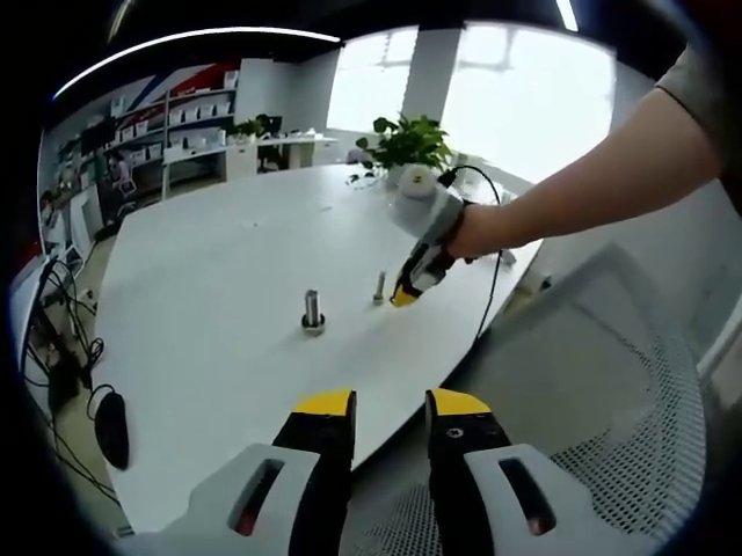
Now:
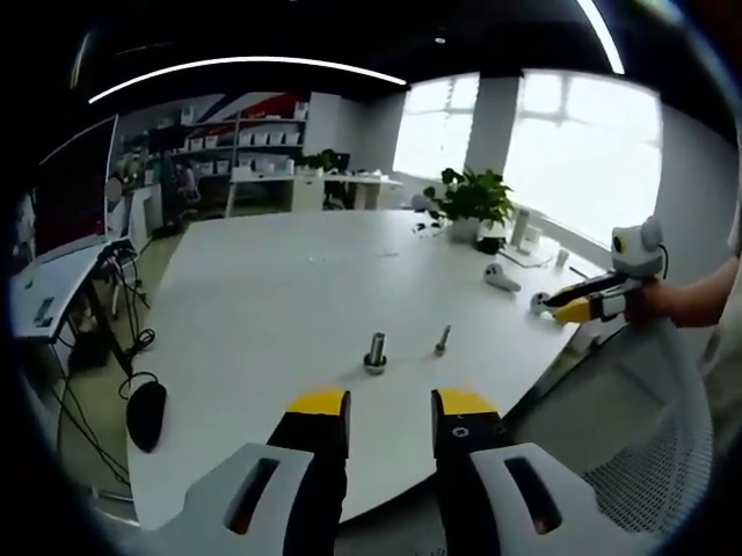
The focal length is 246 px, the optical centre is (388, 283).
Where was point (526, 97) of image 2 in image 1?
[467, 48]
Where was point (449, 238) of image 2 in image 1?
[384, 186]
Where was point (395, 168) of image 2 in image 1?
[330, 125]
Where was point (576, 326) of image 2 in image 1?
[526, 265]
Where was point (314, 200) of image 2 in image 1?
[248, 167]
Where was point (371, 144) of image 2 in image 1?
[304, 104]
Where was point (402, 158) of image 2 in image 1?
[336, 114]
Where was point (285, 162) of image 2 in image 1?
[217, 134]
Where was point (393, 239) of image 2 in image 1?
[326, 193]
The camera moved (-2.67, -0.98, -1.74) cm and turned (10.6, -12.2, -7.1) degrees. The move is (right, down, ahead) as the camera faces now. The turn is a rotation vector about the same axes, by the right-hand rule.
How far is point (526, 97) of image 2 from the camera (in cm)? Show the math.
Match in image 1: (467, 48)
Lens distortion: too large to triangulate
Depth by eye ≈ 197.4 cm
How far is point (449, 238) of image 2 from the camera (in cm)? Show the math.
Match in image 1: (384, 186)
Lens distortion: small
Without the rotation = (384, 186) rotated by (-10.6, 12.2, 7.1) degrees = (445, 237)
Disparity in x = 445 - 449 = -4 px, too small to triangulate
Depth by eye ≈ 112.6 cm
